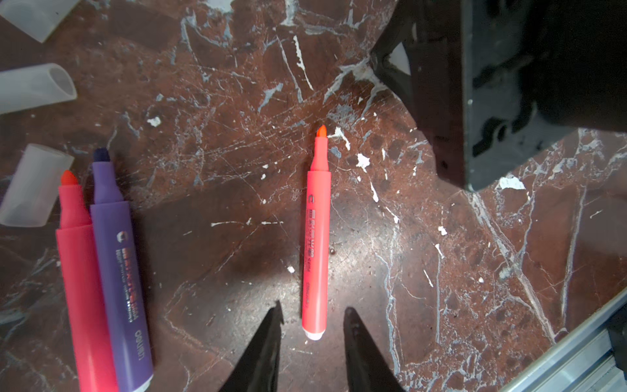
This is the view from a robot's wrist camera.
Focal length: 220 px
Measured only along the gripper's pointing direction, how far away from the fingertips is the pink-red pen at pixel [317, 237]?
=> ~4.7 cm
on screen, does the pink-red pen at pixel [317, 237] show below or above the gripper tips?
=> Above
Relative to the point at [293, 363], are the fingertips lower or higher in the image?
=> Higher
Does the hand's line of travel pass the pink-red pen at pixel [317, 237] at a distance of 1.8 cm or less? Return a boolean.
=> True
